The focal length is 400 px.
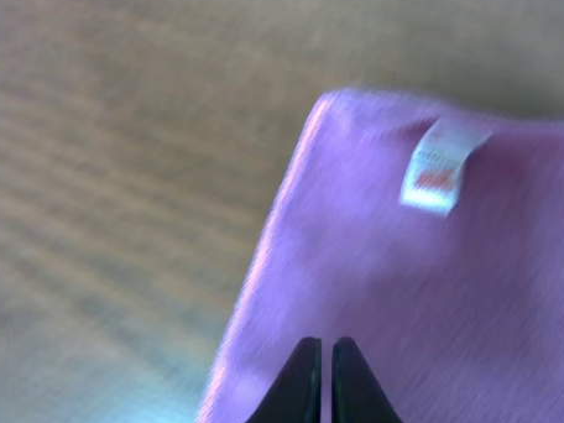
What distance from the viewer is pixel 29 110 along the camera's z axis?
0.183 meters

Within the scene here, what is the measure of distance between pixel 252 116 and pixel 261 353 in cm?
9.5

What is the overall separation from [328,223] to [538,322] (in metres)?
0.086

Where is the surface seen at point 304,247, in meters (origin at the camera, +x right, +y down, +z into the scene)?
(0.009, 0.014, 0.154)

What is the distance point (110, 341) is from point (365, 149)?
121 millimetres

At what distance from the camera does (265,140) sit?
0.556 feet

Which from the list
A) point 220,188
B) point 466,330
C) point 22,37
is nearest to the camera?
point 466,330

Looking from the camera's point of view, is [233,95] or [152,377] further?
[233,95]

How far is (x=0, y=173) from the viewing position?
0.175 meters

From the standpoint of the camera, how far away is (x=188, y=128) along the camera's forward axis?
17.4cm

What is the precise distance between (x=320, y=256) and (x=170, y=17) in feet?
0.434

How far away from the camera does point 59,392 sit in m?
0.147

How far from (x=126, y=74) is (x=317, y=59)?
8.4 centimetres

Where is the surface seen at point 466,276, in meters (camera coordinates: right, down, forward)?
(0.070, 0.025, 0.145)

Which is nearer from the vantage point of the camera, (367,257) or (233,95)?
(367,257)

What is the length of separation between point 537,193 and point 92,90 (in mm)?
193

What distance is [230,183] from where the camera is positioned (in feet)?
0.540

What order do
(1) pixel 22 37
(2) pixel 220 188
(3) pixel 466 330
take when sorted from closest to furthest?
(3) pixel 466 330
(2) pixel 220 188
(1) pixel 22 37

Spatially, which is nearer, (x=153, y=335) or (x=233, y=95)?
(x=153, y=335)

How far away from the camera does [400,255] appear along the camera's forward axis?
0.149 m

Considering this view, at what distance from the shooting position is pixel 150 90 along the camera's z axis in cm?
18.1

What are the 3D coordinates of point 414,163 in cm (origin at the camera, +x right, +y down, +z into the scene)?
(5.4, -1.9, 15.9)

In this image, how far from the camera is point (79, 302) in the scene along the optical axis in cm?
15.6
